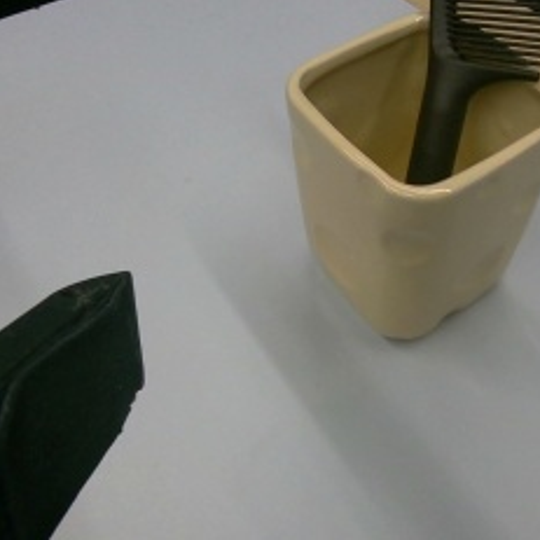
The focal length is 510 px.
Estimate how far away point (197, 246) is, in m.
0.279
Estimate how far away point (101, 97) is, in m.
0.353
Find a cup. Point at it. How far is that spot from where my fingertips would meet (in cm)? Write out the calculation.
Where the fingertips would meet: pixel (382, 288), depth ≈ 11.2 cm
Cup: pixel (410, 241), depth ≈ 16.8 cm
Ahead = object depth - fingertip depth = 16.8 - 11.2 = 5.6 cm
Right of the fingertips ≈ 1.3 cm
Down from the fingertips ≈ -1.2 cm
Straight-line distance = sqrt(ahead^2 + right^2 + down^2) = sqrt(5.6^2 + 1.3^2 + (-1.2)^2) = 5.9 cm
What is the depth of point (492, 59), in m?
0.189
